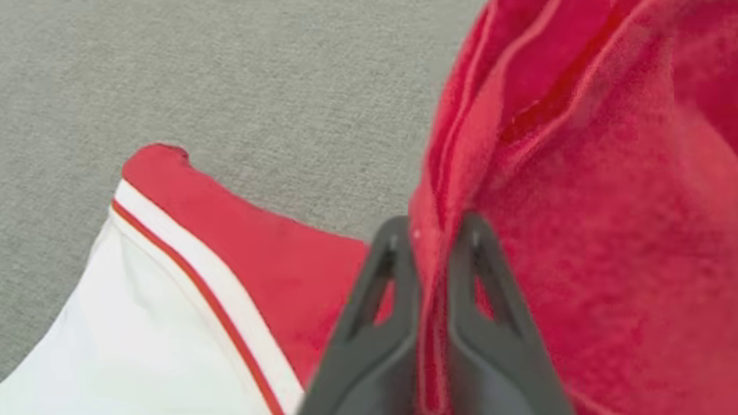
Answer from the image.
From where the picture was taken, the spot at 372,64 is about 35.4 centimeters away.
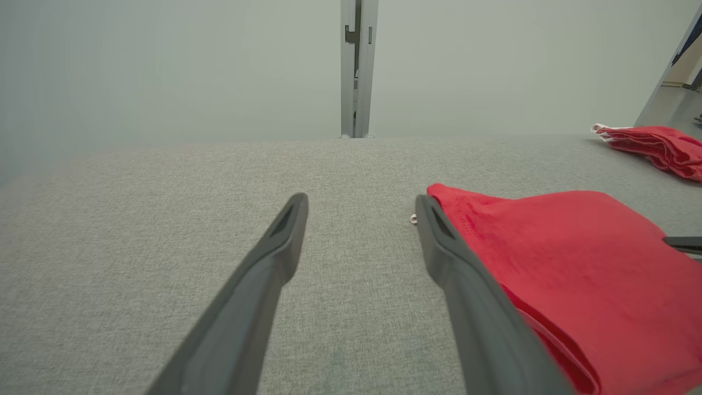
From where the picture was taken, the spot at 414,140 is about 41.8 centimeters away.
